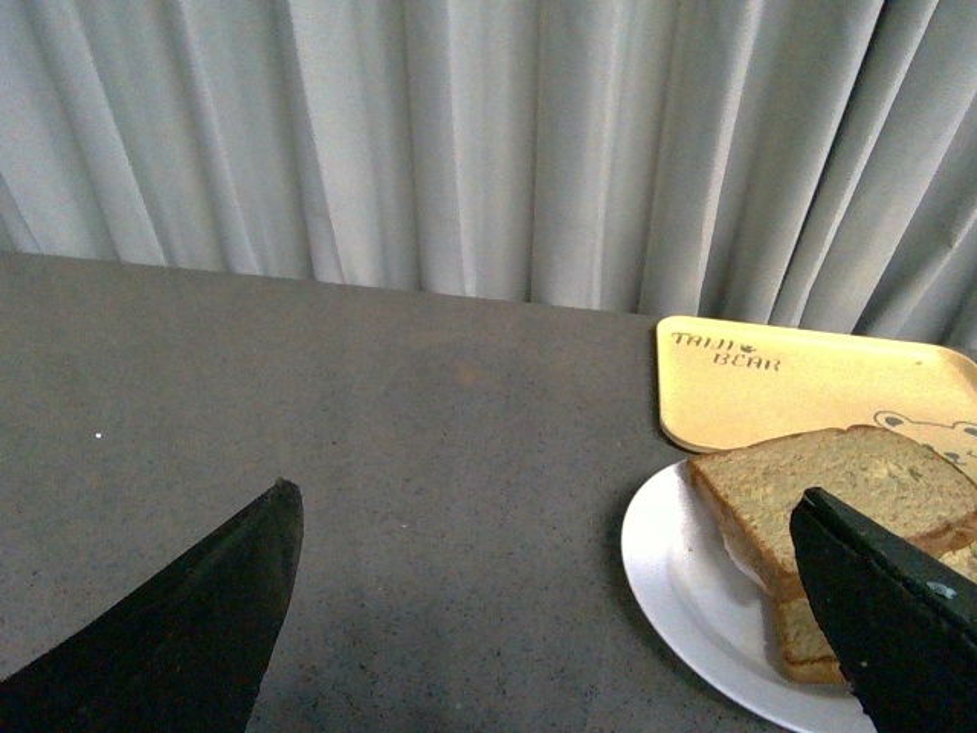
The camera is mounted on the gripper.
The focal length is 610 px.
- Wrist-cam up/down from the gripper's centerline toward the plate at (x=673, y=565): down
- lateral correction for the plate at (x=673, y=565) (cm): right 10.7
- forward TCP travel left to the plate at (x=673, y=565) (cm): 19.1
